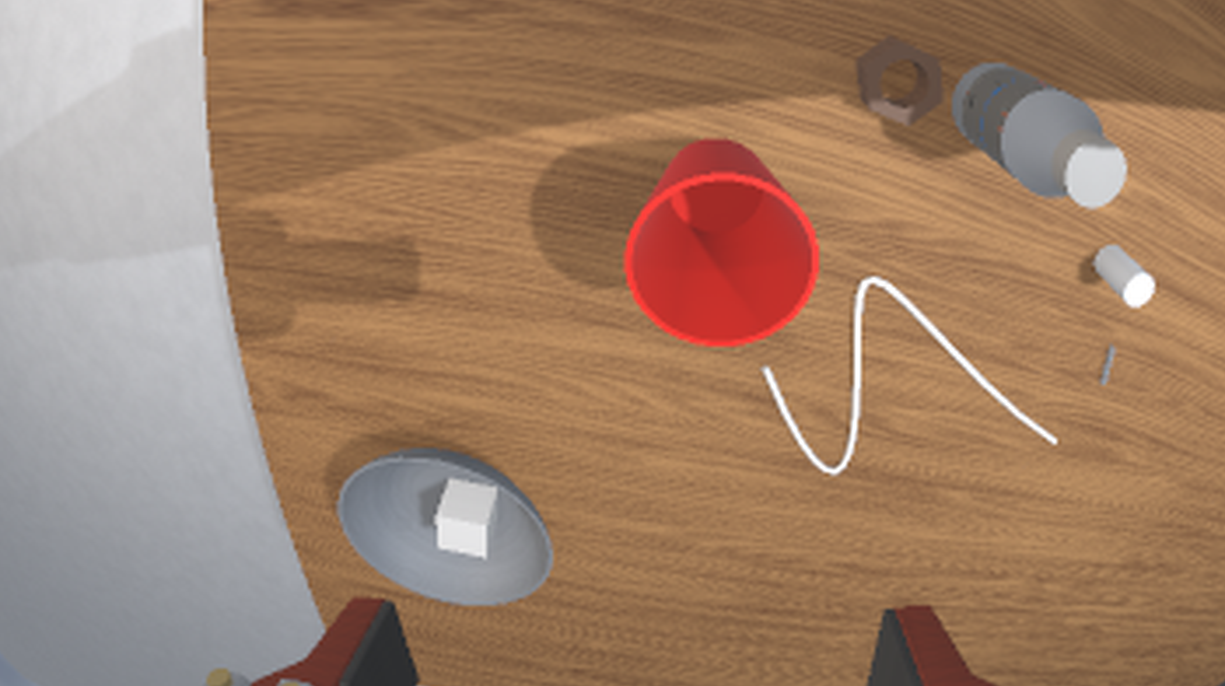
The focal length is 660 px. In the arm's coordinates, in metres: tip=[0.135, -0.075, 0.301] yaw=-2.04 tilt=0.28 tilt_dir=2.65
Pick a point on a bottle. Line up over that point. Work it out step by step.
Bottle: at (1037, 134)
Spot straight below the gripper: (673, 171)
Error right in the picture ≈ 0.152 m
Error up in the picture ≈ 0.049 m
Picture right, in the arm's axes = (cos(yaw), sin(yaw)) = (cos(-2.04), sin(-2.04)) = (-0.452, -0.892)
Picture up, in the arm's axes = (-sin(yaw), cos(yaw)) = (0.892, -0.452)
Move = error right · picture right + error up · picture up = 0.152 · (-0.452, -0.892) + 0.049 · (0.892, -0.452) = (-0.025, -0.158) m
Target = tip + move = (0.135, -0.075) + (-0.025, -0.158) = (0.110, -0.233) m
Distance to move = √((-0.025)² + (-0.158)²) = 0.160 m
Already lined up (within 0.02 m)? 0.160 ≥ 0.02, so no
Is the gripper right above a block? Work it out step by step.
Block: at (467, 516)
Spot straight below the gripper: (673, 171)
Error right in the picture ≈ -0.152 m
Error up in the picture ≈ -0.235 m
Picture right, in the arm's axes = (cos(yaw), sin(yaw)) = (cos(-2.04), sin(-2.04)) = (-0.452, -0.892)
Picture up, in the arm's axes = (-sin(yaw), cos(yaw)) = (0.892, -0.452)
Move = error right · picture right + error up · picture up = -0.152 · (-0.452, -0.892) + (-0.235) · (0.892, -0.452) = (-0.141, 0.242) m
Target = tip + move = (0.135, -0.075) + (-0.141, 0.242) = (-0.006, 0.167) m
Distance to move = √((-0.141)² + 0.242²) = 0.280 m
Lined up (within 0.02 m)? 0.280 ≥ 0.02, so no
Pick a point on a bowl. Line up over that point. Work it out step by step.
Bowl: at (407, 530)
Spot straight below the gripper: (673, 171)
Error right in the picture ≈ -0.224 m
Error up in the picture ≈ -0.284 m
Picture right, in the arm's axes = (cos(yaw), sin(yaw)) = (cos(-2.04), sin(-2.04)) = (-0.452, -0.892)
Picture up, in the arm's axes = (-sin(yaw), cos(yaw)) = (0.892, -0.452)
Move = error right · picture right + error up · picture up = -0.224 · (-0.452, -0.892) + (-0.284) · (0.892, -0.452) = (-0.152, 0.328) m
Target = tip + move = (0.135, -0.075) + (-0.152, 0.328) = (-0.017, 0.253) m
Distance to move = √((-0.152)² + 0.328²) = 0.362 m
Already lined up (within 0.02 m)? 0.362 ≥ 0.02, so no
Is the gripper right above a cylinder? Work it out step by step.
Cylinder: at (1125, 274)
Spot straight below the gripper: (673, 171)
Error right in the picture ≈ 0.265 m
Error up in the picture ≈ -0.037 m
Picture right, in the arm's axes = (cos(yaw), sin(yaw)) = (cos(-2.04), sin(-2.04)) = (-0.452, -0.892)
Picture up, in the arm's axes = (-sin(yaw), cos(yaw)) = (0.892, -0.452)
Move = error right · picture right + error up · picture up = 0.265 · (-0.452, -0.892) + (-0.037) · (0.892, -0.452) = (-0.153, -0.220) m
Target = tip + move = (0.135, -0.075) + (-0.153, -0.220) = (-0.018, -0.295) m
Distance to move = √((-0.153)² + (-0.220)²) = 0.268 m
Lined up (within 0.02 m)? 0.268 ≥ 0.02, so no
